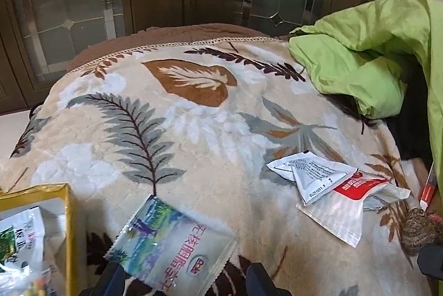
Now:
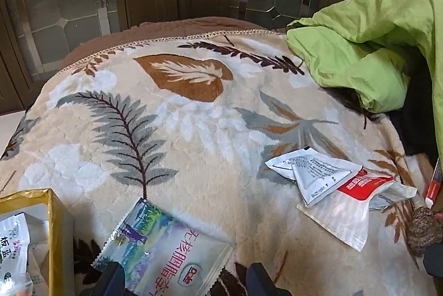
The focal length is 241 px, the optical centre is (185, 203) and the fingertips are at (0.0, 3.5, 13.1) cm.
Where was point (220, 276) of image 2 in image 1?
[225, 268]
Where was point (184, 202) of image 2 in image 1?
[192, 200]
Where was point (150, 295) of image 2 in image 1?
[160, 284]
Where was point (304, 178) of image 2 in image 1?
[303, 179]
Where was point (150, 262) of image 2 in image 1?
[160, 253]
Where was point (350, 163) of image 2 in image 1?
[347, 166]
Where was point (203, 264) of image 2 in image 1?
[209, 256]
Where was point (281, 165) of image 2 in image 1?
[282, 167]
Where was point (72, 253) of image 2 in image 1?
[85, 246]
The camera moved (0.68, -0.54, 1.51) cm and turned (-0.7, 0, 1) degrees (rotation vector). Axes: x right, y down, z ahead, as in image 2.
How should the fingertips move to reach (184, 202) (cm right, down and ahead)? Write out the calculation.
In image 1: (192, 200)
Lens distortion: small
Without the rotation = (192, 200) rotated by (0.7, 0, -1) degrees = (192, 197)
Shift in x = 192 − 184 = 8 px, too small to triangulate
Estimated depth ≈ 20.4 cm
Right of the camera = (x − centre x) × depth ÷ focal length = (184 − 185) × 20.4 ÷ 241 = -0.1 cm
Down from the camera = (y − centre y) × depth ÷ focal length = (202 − 203) × 20.4 ÷ 241 = -0.1 cm
From the fingertips = (right, down, depth) − fingertips = (-0.1, -0.1, 20.4) − (0.0, 3.5, 13.1) = (-0.1, -3.6, 7.3) cm
Would the fingertips close on that exact spot? no
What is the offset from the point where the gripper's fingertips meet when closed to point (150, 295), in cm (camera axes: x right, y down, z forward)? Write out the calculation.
In image 1: (160, 284)
Lens distortion: too large to triangulate
Estimated depth ≈ 15.8 cm
Right of the camera ≈ -2.5 cm
Down from the camera ≈ 6.4 cm
From the fingertips = (right, down, depth) − fingertips = (-2.5, 6.4, 15.8) − (0.0, 3.5, 13.1) = (-2.5, 2.9, 2.7) cm
Would the fingertips close on that exact spot? no
